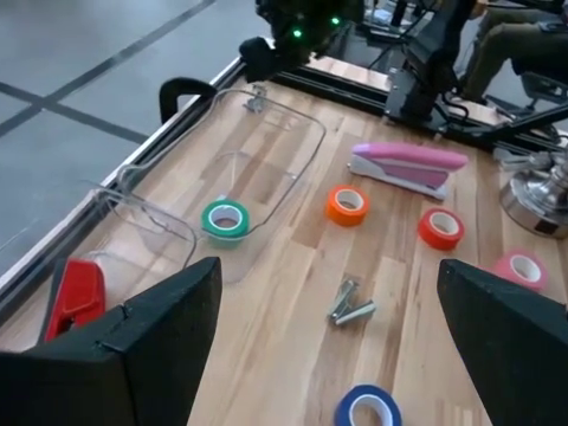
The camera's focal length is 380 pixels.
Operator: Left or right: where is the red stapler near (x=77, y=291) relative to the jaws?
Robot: Left
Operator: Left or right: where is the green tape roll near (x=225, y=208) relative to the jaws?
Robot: Left
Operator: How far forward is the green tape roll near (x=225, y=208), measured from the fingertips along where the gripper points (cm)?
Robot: 37.9 centimeters
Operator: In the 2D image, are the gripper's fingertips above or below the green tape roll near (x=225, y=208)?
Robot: Below
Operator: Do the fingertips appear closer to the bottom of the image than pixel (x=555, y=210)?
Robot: Yes
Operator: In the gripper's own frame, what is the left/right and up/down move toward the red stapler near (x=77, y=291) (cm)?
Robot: Left: 22.8 centimeters / down: 14.3 centimeters
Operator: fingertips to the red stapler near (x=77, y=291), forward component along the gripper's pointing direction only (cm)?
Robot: 23.0 centimeters
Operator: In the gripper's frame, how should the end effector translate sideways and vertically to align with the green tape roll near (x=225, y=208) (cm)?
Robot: Left: 10.6 centimeters / down: 10.8 centimeters
